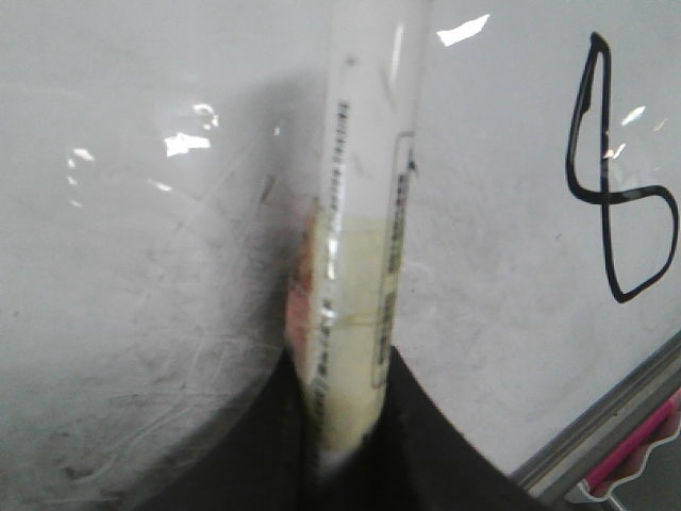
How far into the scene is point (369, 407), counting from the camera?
Approximately 88 mm
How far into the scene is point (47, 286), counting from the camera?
Approximately 100 mm
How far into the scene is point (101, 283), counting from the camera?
Approximately 105 mm
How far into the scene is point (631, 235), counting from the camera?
Approximately 189 mm
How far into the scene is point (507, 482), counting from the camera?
Approximately 68 mm
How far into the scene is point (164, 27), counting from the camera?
Approximately 102 mm
